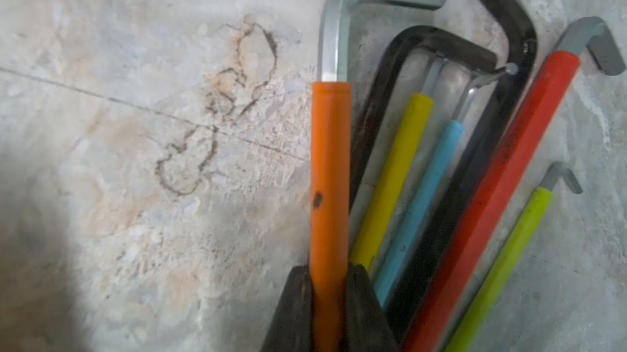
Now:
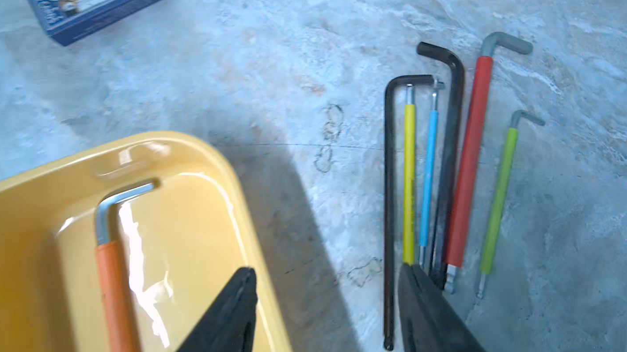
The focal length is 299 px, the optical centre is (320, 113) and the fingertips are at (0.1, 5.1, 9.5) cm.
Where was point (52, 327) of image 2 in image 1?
out of view
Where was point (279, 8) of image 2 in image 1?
out of view
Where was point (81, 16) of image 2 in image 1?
out of view
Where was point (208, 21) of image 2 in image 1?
out of view
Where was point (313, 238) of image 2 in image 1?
out of view
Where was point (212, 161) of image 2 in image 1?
out of view
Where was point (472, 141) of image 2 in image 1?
[497, 198]
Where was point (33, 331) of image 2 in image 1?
out of view
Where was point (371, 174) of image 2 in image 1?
[295, 218]
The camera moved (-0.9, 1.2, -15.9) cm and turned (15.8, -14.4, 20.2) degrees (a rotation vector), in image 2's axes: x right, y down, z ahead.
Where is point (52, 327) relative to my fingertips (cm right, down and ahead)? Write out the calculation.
Match in image 1: out of view, so can't triangulate
Estimated depth ~ 19.2 cm
Right of the camera ~ -17.4 cm
Down from the camera ~ 13.0 cm
From the fingertips = (right, down, depth) - fingertips = (-17.4, 13.0, 19.2) - (0.1, 5.1, 9.5) = (-17.5, 7.9, 9.7) cm
Would closing now pinch that exact spot? no
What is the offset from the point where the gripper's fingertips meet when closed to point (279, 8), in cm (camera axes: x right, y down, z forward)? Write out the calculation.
Match in image 1: out of view, so can't triangulate
Estimated depth ~ 27.5 cm
Right of the camera ~ -3.8 cm
Down from the camera ~ -9.0 cm
From the fingertips = (right, down, depth) - fingertips = (-3.8, -9.0, 27.5) - (0.1, 5.1, 9.5) = (-3.9, -14.1, 18.0) cm
Would closing now pinch that exact spot? no
